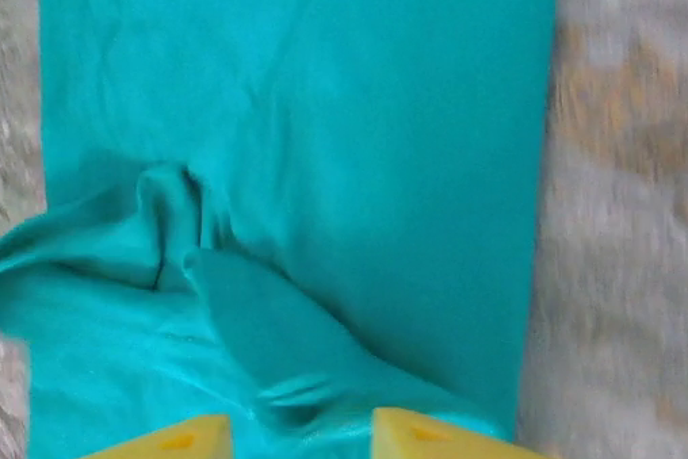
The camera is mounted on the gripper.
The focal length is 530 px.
1. How far away along the pointing direction is the teal cloth at <282, 241> from the gripper fingertips? Roughly is fine.
About 9 cm.
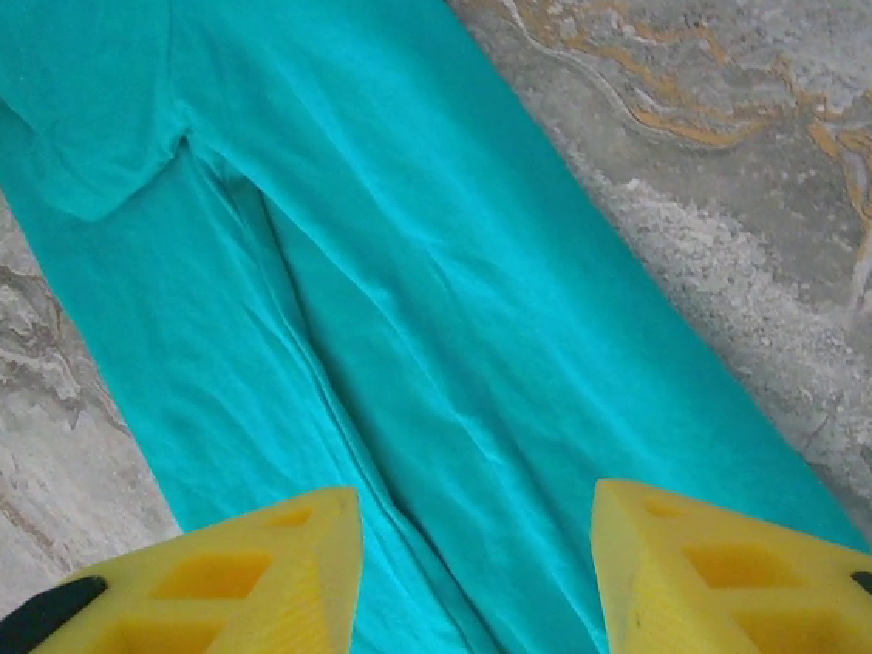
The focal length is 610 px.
2. How far away along the pointing direction is the teal cloth at <330, 266> from the gripper fingertips? Roughly is fine.
About 12 cm.
